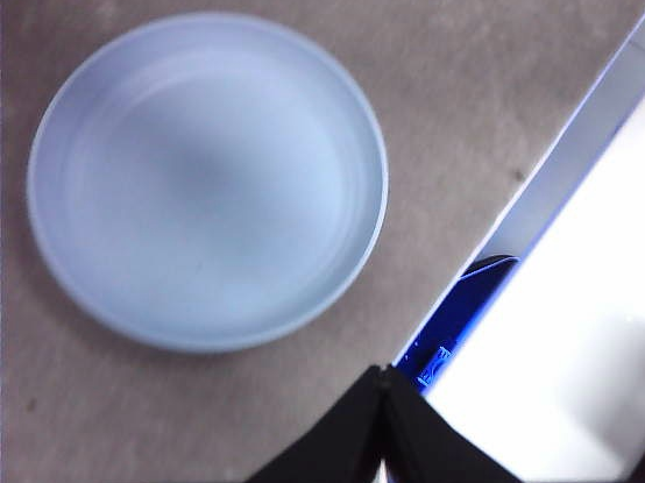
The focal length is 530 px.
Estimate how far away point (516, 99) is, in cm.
34.9
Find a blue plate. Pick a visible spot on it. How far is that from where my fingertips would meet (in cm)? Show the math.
Where the fingertips would meet: at (385, 402), depth ≈ 12.3 cm
Blue plate: at (207, 180), depth ≈ 32.3 cm
Forward = object depth - fingertip depth = 32.3 - 12.3 = 20.0 cm
Right of the fingertips ≈ -10.7 cm
Down from the fingertips ≈ -8.7 cm
Distance = sqrt(forward^2 + right^2 + down^2) = sqrt(20.0^2 + (-10.7)^2 + (-8.7)^2) = 24.3 cm
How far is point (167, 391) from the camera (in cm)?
30.9
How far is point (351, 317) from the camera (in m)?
0.322
